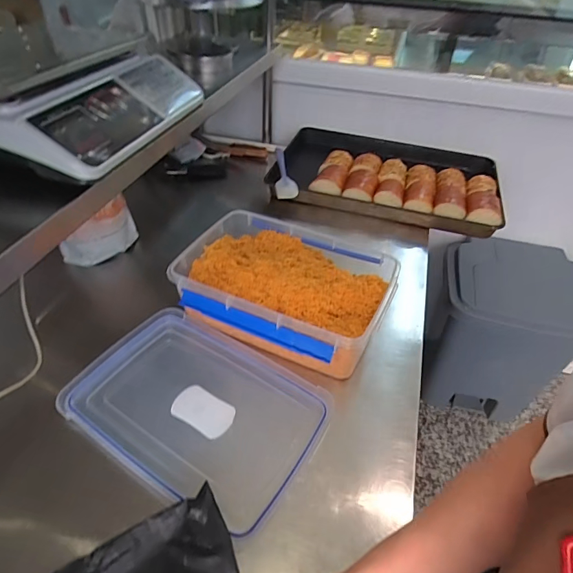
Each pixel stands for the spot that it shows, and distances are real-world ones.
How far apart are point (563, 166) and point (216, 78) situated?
1006 millimetres

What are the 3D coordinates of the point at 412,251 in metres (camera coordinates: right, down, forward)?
(0.308, -0.084, 0.988)

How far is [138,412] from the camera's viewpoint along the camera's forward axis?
2.044 feet

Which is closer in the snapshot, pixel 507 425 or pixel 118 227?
pixel 118 227

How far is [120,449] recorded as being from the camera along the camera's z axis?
0.575 meters

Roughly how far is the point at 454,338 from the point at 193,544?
1078mm

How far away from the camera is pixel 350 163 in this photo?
1137 millimetres

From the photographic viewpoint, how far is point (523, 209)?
127.7 cm

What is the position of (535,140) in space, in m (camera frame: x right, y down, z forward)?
(0.707, -0.414, 1.152)

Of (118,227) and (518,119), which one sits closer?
(118,227)

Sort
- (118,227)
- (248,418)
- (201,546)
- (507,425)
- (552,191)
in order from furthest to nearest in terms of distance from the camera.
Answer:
(507,425) → (552,191) → (118,227) → (248,418) → (201,546)

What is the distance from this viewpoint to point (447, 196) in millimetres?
1000

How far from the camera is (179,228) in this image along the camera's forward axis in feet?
4.705

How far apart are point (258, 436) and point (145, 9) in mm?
1307

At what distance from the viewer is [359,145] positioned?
4.328ft

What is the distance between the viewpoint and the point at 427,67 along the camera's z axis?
2.255 meters

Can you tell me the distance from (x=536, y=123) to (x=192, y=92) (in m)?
0.954

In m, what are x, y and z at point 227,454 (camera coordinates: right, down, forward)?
(-0.084, 0.243, 0.585)

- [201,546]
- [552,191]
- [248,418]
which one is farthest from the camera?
[552,191]

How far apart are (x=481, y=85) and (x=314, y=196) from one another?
1.840ft

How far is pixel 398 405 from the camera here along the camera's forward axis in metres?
0.650

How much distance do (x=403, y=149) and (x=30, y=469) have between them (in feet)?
4.485

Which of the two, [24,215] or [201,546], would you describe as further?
[24,215]
